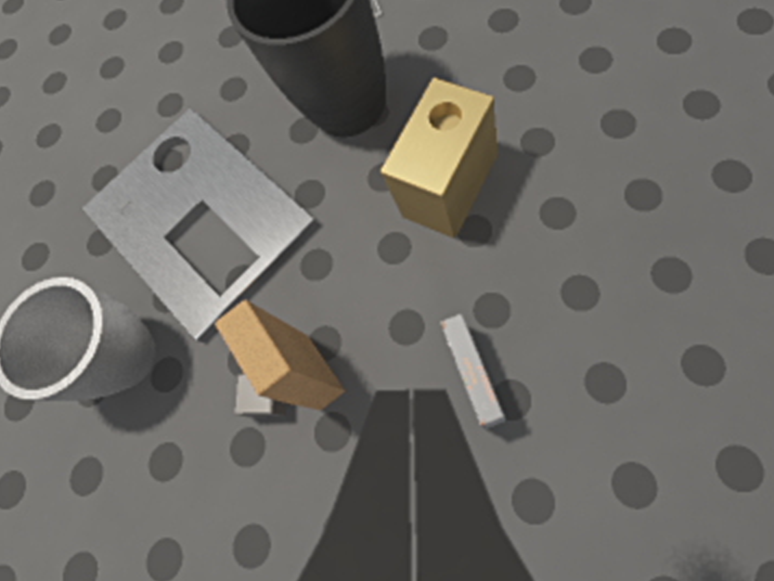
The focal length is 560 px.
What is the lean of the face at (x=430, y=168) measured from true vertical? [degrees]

90

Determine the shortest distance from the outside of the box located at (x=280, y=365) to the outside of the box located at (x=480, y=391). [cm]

7.4

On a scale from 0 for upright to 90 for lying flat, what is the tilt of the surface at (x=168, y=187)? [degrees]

90

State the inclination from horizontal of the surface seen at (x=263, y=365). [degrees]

0

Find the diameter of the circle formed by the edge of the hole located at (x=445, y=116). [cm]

2.1

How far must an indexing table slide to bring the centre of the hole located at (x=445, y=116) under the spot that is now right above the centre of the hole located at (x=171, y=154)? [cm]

22.4

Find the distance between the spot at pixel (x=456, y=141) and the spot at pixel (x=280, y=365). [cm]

16.0

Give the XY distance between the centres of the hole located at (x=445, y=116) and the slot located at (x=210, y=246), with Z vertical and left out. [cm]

18.5

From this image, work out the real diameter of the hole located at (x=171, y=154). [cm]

3.2

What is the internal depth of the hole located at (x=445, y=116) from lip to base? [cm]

1.4

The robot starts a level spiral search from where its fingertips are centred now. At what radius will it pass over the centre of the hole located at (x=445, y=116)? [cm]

18.2

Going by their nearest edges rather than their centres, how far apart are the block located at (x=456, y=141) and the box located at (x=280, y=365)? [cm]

10.4

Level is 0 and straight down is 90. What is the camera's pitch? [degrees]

69

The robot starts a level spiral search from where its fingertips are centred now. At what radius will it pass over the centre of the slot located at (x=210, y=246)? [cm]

22.8

